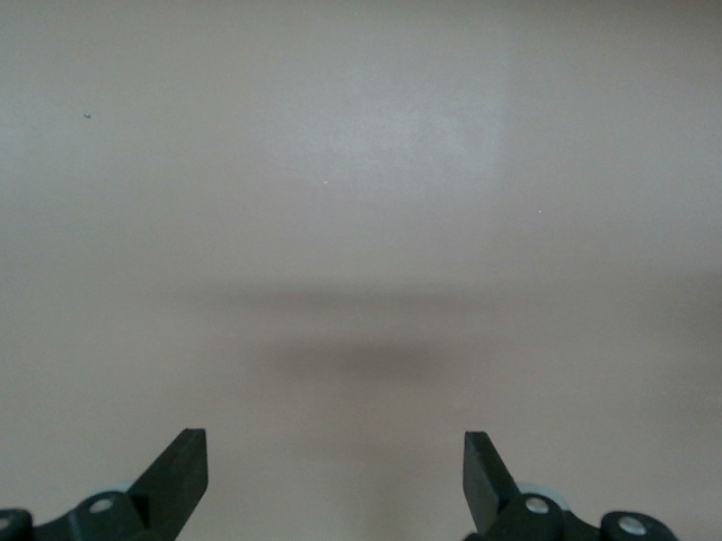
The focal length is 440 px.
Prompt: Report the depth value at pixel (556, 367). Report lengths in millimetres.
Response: 590 mm from the camera.

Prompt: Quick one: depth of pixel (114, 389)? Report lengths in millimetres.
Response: I'd estimate 609 mm.

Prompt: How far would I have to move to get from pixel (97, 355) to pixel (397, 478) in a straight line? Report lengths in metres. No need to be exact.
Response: My estimate is 0.45 m.

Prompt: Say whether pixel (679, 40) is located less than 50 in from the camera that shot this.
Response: yes

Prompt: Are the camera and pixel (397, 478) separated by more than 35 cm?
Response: yes

